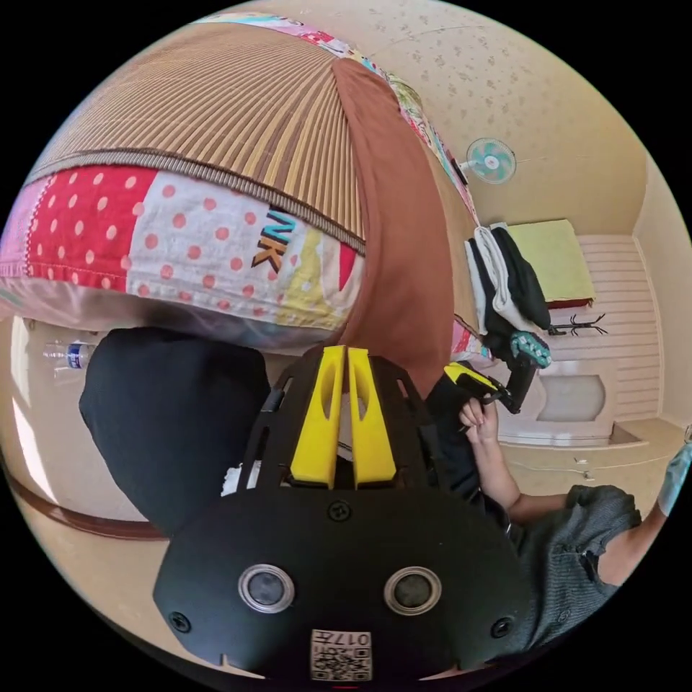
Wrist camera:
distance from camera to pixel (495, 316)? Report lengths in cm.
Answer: About 63.4cm from the camera.
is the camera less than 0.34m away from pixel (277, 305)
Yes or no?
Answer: yes
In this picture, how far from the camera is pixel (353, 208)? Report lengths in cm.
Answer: The depth is 17.4cm.
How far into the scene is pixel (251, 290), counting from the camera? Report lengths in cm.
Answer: About 13.4cm from the camera.
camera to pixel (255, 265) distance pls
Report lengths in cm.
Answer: Maybe 12.6cm.
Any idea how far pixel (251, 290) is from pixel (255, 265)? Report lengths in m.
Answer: My estimate is 0.018m.
